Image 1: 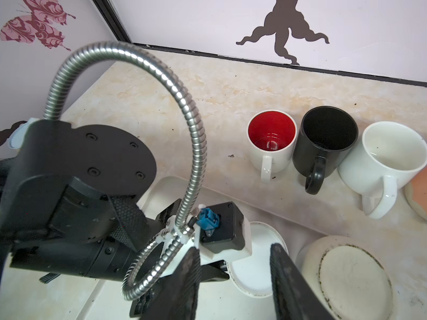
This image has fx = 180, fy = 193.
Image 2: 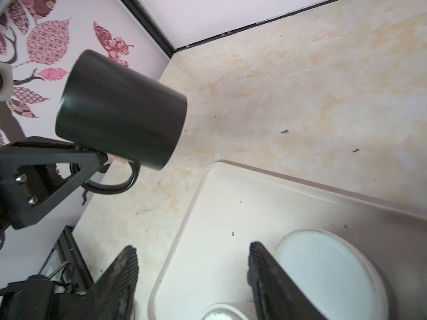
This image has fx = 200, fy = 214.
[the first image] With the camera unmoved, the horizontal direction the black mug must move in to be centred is left.
